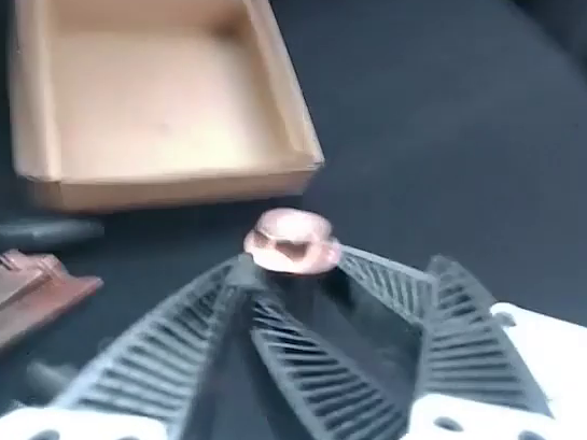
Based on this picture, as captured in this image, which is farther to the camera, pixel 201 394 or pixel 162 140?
pixel 162 140

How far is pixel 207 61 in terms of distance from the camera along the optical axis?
12.32 inches

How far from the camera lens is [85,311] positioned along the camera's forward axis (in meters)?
0.243

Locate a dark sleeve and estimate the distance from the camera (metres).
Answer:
[50, 231], 0.251 metres

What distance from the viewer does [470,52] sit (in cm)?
42.2

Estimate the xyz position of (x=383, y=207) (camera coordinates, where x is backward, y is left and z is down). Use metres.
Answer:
(-0.329, -0.061, -0.009)

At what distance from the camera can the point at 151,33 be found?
0.307 meters

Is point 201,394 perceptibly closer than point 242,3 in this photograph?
Yes

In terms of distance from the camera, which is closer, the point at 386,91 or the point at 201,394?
the point at 201,394

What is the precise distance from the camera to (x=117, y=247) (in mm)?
259

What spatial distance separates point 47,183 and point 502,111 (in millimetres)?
346

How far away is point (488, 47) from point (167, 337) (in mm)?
426

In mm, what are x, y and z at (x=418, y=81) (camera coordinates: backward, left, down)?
(-386, -99, -110)

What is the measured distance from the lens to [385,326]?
11.2 cm

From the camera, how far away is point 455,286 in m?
0.113

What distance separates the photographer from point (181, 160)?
0.283m

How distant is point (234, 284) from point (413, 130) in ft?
0.917

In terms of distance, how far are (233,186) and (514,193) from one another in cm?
22.8
